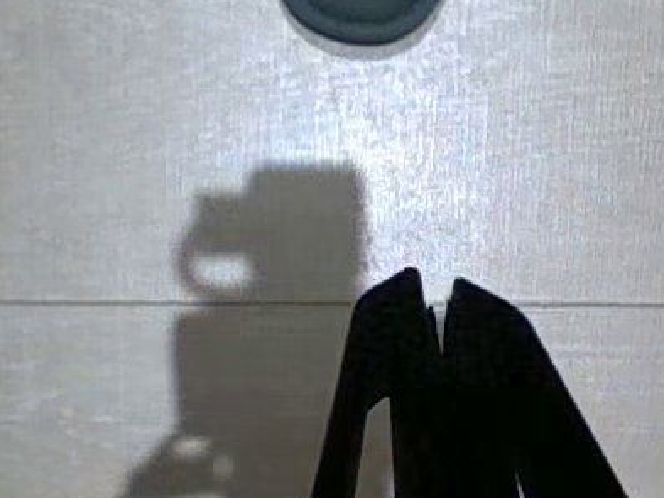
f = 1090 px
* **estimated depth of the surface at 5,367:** 52 centimeters
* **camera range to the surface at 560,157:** 51 centimeters
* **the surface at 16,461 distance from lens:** 52 centimeters
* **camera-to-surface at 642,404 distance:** 52 centimeters
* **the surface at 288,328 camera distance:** 52 centimeters
